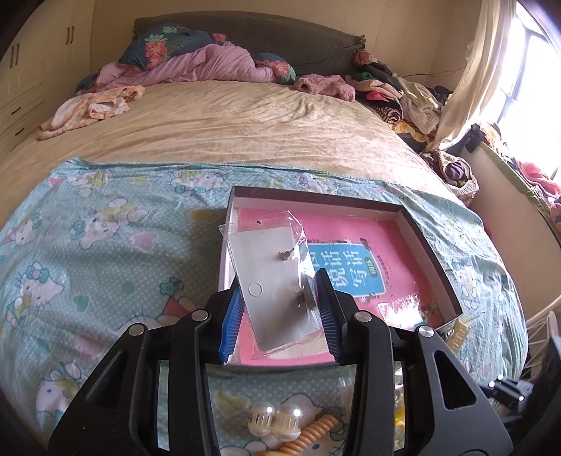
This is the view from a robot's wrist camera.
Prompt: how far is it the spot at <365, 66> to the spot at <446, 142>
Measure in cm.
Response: Roughly 90.6 cm.

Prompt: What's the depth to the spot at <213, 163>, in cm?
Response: Roughly 38.6 cm.

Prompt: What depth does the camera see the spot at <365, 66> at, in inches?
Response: Roughly 52.3 in.

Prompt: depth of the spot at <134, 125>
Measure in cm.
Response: Roughly 48.2 cm.

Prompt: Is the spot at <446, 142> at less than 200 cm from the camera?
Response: Yes.

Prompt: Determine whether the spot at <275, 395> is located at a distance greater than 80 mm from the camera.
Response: Yes.

